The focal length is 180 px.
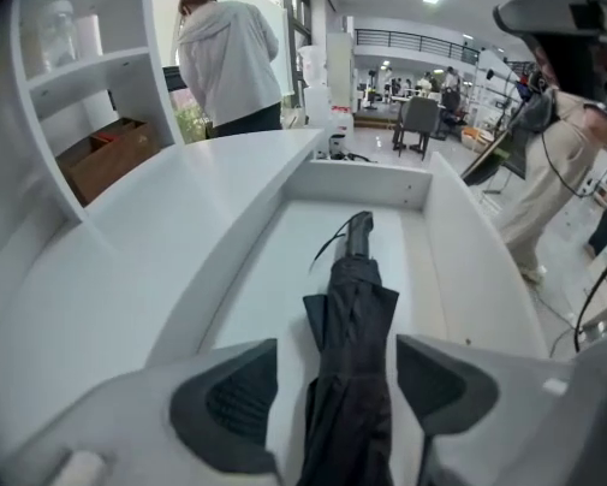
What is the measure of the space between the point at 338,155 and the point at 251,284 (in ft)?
6.253

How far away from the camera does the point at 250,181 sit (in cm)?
17.1

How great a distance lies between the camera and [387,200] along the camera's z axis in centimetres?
32.6

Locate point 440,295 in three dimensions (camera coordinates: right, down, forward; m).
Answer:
(0.184, 0.071, 0.197)

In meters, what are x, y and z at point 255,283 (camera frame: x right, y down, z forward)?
(-0.066, 0.054, 0.242)

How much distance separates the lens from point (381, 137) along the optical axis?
9.544ft

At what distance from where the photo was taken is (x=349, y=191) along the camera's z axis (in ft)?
1.105

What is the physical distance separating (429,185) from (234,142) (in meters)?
0.364

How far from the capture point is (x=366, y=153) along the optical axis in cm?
229.7

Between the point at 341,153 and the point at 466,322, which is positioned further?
the point at 341,153

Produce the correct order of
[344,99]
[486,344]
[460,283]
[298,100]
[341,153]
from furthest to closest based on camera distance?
[344,99] > [298,100] > [341,153] > [460,283] > [486,344]

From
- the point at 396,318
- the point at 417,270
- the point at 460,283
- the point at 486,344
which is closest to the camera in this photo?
the point at 486,344

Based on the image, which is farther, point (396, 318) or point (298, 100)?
point (298, 100)

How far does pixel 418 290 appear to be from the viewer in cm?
20.8

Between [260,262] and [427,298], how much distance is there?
0.240 metres

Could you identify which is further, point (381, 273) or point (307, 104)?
point (307, 104)

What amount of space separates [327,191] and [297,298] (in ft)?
0.725

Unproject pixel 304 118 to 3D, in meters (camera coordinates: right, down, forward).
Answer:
(-0.024, -1.497, 1.956)

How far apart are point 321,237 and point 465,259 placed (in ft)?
0.671

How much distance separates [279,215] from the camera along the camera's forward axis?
342mm

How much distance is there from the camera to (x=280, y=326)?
0.647 feet

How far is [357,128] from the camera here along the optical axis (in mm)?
3502

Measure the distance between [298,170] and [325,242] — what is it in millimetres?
154
